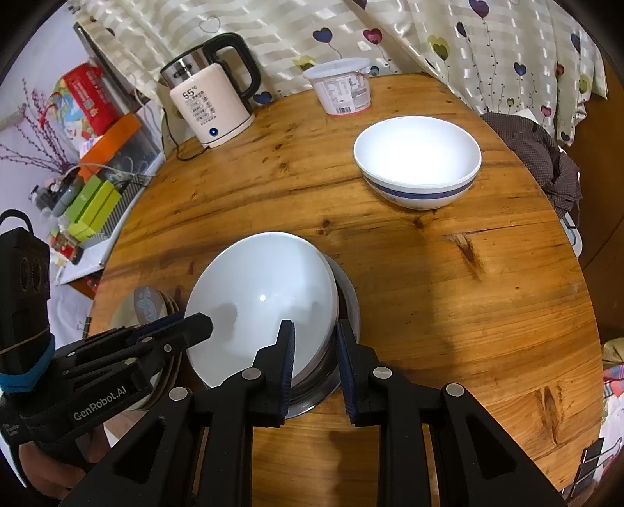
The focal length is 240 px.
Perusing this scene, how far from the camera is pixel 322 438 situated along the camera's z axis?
0.450 feet

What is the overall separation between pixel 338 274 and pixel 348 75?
1.057ft

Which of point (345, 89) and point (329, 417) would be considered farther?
point (345, 89)

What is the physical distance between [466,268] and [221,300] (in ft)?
0.640

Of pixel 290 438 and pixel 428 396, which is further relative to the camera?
pixel 290 438

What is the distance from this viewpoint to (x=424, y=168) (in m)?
0.201

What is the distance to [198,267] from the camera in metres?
0.268

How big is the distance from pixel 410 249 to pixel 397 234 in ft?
0.064

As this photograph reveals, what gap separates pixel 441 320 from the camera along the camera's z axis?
154 millimetres

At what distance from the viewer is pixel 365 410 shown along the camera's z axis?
2.54 inches

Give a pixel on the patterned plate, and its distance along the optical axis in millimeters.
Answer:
[145,302], 229 millimeters

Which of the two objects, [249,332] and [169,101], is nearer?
[249,332]

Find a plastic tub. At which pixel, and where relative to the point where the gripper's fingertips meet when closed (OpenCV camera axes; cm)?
[342, 91], offset (4.8, -31.0, 17.6)

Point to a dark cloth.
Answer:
(538, 156)

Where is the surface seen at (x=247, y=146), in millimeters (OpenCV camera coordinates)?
(-119, -223, 400)

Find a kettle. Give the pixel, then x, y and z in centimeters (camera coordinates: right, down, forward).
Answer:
[213, 105], at (-20.1, -32.7, 38.4)

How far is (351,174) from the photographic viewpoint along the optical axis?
0.863 feet

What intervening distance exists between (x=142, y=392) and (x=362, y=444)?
138 millimetres

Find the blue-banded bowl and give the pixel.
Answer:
[416,163]

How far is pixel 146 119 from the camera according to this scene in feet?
1.860

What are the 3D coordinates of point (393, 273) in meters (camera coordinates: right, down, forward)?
(0.066, 0.007, 0.186)

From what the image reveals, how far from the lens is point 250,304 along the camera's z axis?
0.573 feet
